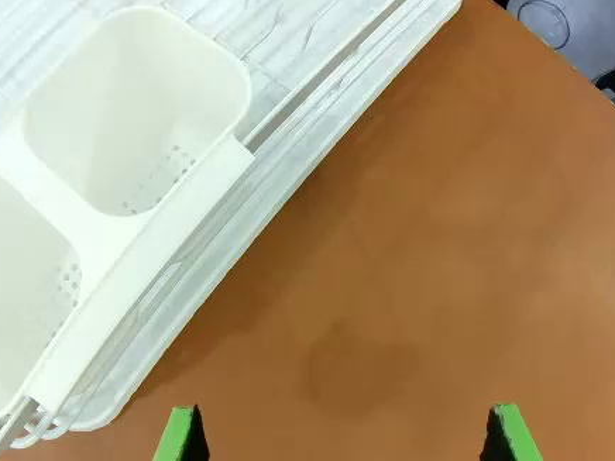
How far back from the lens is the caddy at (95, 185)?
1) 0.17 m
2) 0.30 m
2
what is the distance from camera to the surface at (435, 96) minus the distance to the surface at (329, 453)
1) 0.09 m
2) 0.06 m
2
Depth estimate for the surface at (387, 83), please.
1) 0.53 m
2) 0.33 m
2
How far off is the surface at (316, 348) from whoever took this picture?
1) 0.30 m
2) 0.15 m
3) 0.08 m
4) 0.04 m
1
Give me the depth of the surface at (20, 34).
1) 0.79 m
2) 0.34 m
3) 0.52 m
2
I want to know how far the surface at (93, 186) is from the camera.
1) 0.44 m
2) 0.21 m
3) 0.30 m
3
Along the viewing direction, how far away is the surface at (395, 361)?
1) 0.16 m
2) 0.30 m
2
